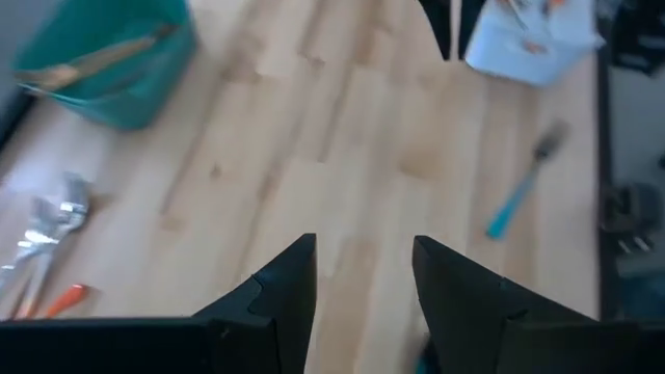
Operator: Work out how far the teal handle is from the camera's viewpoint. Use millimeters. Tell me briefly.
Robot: I'd say 379 millimetres.
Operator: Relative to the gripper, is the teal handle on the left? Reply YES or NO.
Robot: NO
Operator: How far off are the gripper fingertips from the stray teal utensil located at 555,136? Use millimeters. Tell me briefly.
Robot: 416 millimetres from the fingertips.
